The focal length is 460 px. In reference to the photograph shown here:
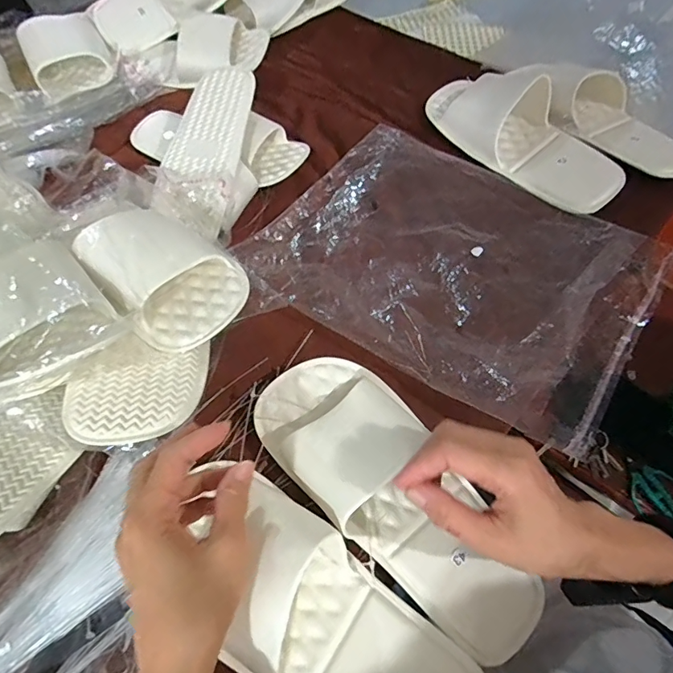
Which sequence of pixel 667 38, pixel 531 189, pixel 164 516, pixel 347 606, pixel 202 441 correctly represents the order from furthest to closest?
pixel 667 38 > pixel 531 189 > pixel 347 606 > pixel 202 441 > pixel 164 516

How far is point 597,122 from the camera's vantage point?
0.567 m

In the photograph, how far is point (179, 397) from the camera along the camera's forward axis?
0.368 meters

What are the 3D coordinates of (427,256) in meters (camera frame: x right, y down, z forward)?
(0.099, -0.086, 0.490)

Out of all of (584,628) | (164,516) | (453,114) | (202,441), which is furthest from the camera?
(453,114)

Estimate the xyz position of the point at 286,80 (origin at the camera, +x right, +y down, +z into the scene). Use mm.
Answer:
(-72, -374, 687)

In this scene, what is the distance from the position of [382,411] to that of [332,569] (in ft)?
0.404

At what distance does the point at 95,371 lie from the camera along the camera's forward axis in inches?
14.77

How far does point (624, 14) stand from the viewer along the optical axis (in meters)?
0.810

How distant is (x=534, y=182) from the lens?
0.527 meters

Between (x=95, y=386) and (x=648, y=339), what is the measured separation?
34.57 inches

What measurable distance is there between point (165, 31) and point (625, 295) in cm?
73.0

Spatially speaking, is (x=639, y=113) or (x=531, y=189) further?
(x=639, y=113)

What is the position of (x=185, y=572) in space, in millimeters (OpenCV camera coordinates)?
(-78, 123, 238)

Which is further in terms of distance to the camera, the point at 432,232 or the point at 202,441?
the point at 432,232

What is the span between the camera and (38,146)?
0.608 metres

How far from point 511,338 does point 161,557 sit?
335mm

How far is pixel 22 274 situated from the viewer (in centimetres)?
37.8

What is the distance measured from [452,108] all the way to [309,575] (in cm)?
56.0

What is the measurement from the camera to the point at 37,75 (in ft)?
2.187

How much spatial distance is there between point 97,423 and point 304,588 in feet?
0.636

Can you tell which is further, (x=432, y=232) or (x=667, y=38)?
(x=667, y=38)

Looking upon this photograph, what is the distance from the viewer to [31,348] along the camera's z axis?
14.64 inches
